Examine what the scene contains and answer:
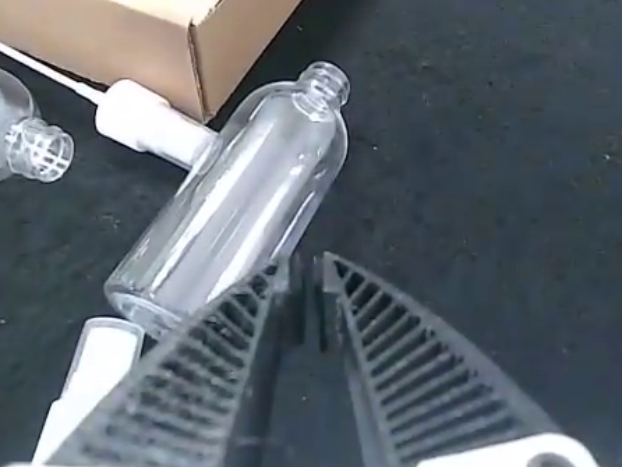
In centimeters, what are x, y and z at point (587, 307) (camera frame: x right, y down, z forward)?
(9.1, 2.4, 20.5)

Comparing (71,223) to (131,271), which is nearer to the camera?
(131,271)

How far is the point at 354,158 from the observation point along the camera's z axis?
0.232m

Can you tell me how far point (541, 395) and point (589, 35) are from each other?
161 millimetres

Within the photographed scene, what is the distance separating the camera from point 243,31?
0.221 meters

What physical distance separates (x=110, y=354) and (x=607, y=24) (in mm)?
239

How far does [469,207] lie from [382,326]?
0.121 metres

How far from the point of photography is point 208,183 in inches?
7.54

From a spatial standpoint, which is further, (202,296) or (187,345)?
(202,296)

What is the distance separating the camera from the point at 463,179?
228 millimetres

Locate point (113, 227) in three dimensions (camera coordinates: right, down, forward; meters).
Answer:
(-0.066, -0.002, 0.218)

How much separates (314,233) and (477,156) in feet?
0.228

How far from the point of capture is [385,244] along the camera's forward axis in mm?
215

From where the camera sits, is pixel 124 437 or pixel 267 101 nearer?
pixel 124 437

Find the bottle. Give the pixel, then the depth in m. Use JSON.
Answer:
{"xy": [233, 201], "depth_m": 0.189}

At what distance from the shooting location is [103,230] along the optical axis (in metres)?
0.218

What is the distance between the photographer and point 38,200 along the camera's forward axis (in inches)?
8.78

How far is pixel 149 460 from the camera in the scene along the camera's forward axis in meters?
0.087
